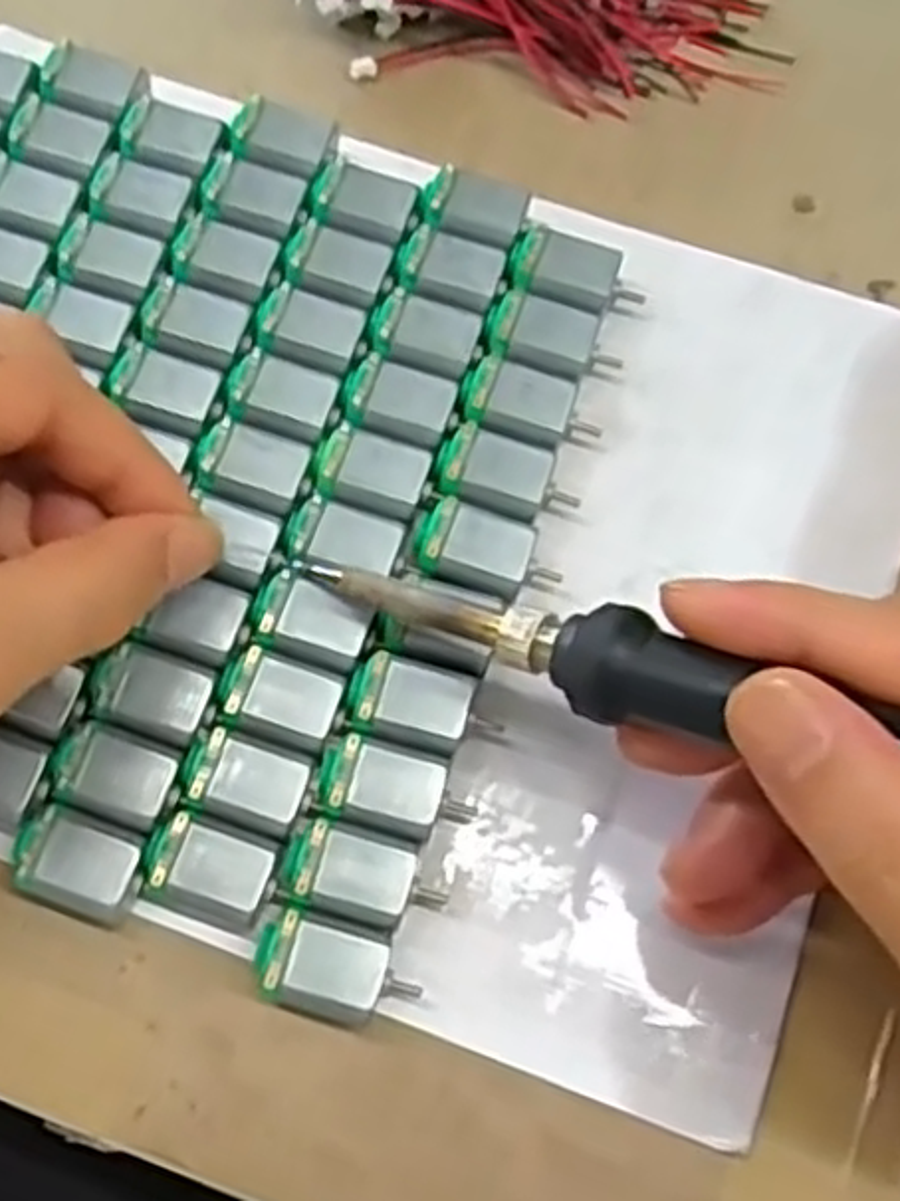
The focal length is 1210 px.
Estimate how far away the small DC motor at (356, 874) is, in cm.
25.9
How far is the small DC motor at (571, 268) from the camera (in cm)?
30.6
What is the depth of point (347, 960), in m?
0.245
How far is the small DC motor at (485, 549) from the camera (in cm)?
28.3
